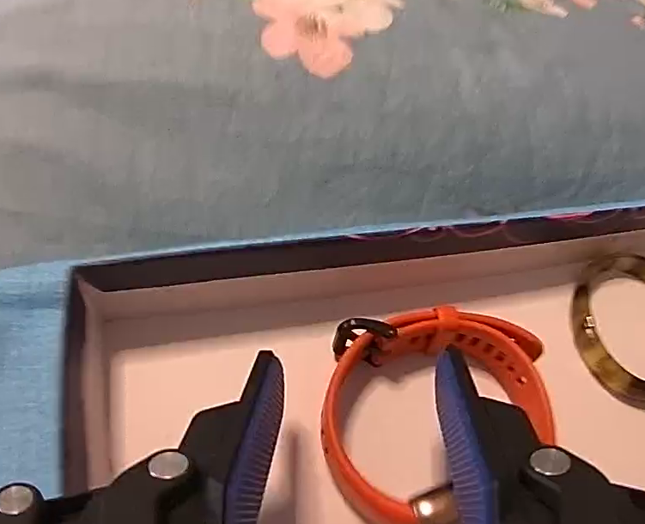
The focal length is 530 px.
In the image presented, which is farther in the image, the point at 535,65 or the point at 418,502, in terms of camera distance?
the point at 535,65

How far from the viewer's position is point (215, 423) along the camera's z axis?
0.092 m

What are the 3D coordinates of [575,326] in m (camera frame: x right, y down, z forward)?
(0.087, 0.024, 0.168)

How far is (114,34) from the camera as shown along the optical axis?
290 millimetres

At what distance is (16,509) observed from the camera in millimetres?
66

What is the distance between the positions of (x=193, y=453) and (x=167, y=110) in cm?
24.0

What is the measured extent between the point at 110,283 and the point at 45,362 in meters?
0.033

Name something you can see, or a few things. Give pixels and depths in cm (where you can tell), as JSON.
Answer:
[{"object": "orange strap bracelet", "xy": [354, 449]}, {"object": "shallow white-lined box", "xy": [148, 363], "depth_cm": 14.6}, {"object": "mottled bangle", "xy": [637, 333]}, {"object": "flowered bedspread", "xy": [268, 87], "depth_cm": 30.0}]

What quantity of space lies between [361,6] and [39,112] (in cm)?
23.7

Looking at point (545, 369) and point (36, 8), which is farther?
point (36, 8)

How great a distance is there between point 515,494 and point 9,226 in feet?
0.868

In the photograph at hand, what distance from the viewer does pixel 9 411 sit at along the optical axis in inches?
5.21

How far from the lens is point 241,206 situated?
28.0 centimetres

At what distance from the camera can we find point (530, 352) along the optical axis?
0.155 meters

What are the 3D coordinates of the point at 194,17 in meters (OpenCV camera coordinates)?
(-0.084, -0.154, 0.305)

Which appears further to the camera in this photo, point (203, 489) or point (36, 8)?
point (36, 8)

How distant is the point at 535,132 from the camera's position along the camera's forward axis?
330 millimetres

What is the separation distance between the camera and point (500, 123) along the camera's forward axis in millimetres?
328
